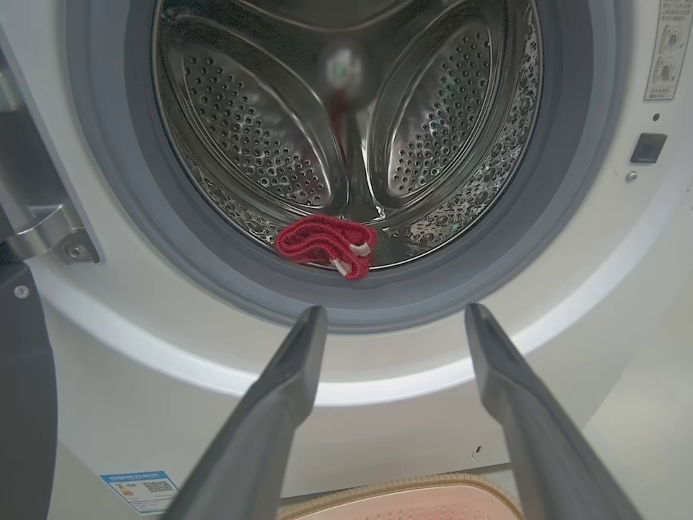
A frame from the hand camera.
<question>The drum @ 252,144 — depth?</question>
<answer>539 millimetres</answer>
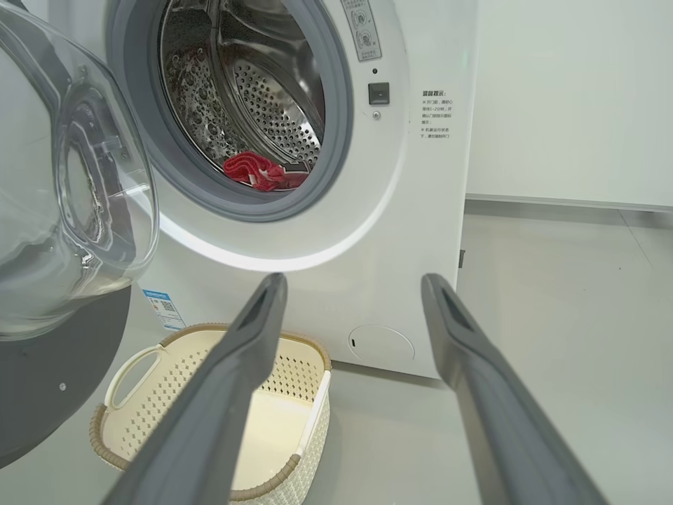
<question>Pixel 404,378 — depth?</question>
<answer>567 millimetres</answer>
